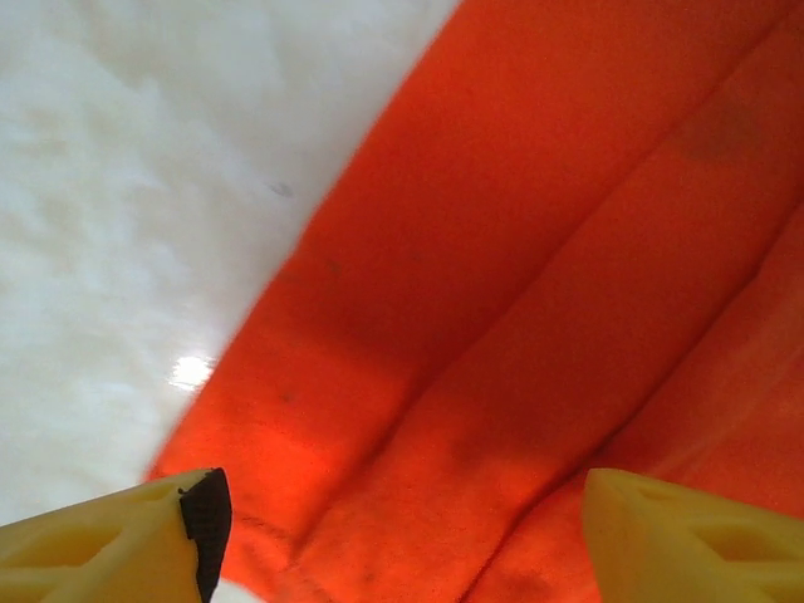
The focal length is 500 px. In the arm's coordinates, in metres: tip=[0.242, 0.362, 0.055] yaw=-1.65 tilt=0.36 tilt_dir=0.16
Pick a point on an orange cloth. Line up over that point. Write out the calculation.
Orange cloth: pixel (520, 300)
Spot straight below the gripper: (416, 428)
Offset right in the picture ≈ 0.026 m
Offset up in the picture ≈ 0.033 m
Picture right, in the arm's axes = (cos(yaw), sin(yaw)) = (cos(-1.65), sin(-1.65)) = (-0.079, -0.997)
Picture up, in the arm's axes = (-sin(yaw), cos(yaw)) = (0.997, -0.079)
Move = offset right · picture right + offset up · picture up = 0.026 · (-0.079, -0.997) + 0.033 · (0.997, -0.079) = (0.031, -0.029) m
Goal = tip + move = (0.242, 0.362) + (0.031, -0.029) = (0.273, 0.333) m
Length of the move = √(0.031² + (-0.029)²) = 0.042 m
Lined up already (within 0.02 m)? 0.042 ≥ 0.02, so no
